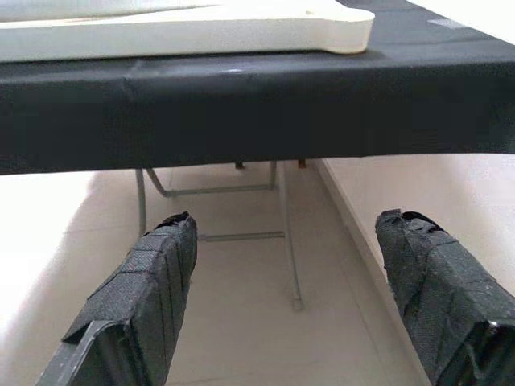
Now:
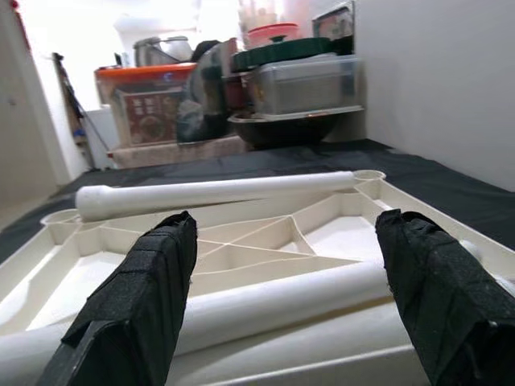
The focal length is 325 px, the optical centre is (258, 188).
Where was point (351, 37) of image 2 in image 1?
out of view
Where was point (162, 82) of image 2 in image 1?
out of view
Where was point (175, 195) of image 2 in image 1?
out of view
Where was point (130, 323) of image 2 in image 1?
on the gripper
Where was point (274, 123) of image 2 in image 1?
out of view
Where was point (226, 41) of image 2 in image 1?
out of view
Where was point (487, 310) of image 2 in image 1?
on the gripper
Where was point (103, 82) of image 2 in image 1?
out of view
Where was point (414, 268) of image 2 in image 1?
on the gripper
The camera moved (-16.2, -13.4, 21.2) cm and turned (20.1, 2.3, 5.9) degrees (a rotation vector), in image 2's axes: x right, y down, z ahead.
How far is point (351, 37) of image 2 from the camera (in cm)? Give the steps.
In image 1: out of view, so can't triangulate
Depth: about 94.4 cm
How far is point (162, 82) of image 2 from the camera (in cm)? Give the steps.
In image 1: out of view, so can't triangulate
Depth: about 120.2 cm
